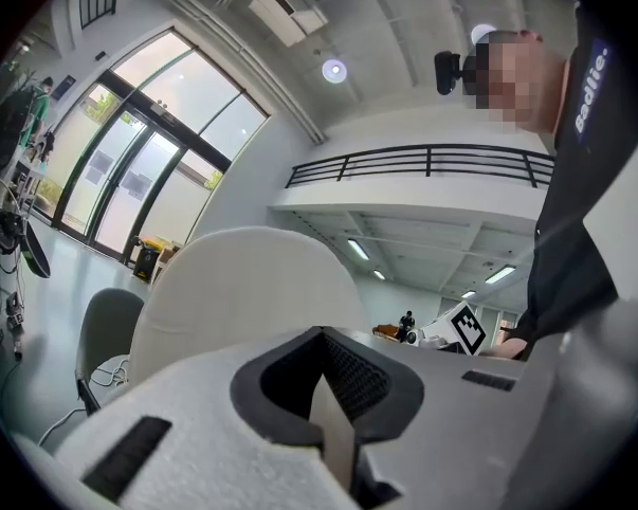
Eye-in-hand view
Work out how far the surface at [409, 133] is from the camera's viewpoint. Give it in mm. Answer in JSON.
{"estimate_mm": 2253}

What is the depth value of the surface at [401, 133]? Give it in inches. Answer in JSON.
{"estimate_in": 93.1}

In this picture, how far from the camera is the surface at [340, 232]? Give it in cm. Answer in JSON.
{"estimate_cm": 419.1}

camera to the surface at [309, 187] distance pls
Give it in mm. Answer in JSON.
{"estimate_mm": 2823}

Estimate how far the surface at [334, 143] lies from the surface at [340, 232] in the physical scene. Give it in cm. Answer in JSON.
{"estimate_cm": 227.7}

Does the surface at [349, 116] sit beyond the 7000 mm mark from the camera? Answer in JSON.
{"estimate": false}

